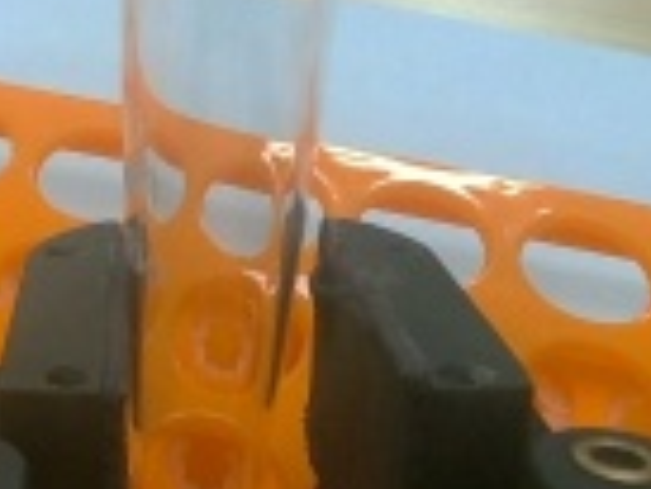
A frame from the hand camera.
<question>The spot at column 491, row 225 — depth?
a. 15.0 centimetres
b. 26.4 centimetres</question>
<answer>a.</answer>
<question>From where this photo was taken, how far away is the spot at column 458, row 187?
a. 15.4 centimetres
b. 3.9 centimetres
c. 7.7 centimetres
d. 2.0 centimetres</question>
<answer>a.</answer>
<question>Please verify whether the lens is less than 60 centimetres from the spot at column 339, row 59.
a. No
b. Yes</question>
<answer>b.</answer>
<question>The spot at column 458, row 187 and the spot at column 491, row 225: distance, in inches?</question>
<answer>0.3 inches</answer>
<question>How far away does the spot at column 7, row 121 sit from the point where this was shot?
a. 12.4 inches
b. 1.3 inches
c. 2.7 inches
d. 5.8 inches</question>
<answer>d.</answer>
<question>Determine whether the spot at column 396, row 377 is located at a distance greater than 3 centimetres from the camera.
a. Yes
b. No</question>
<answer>a.</answer>
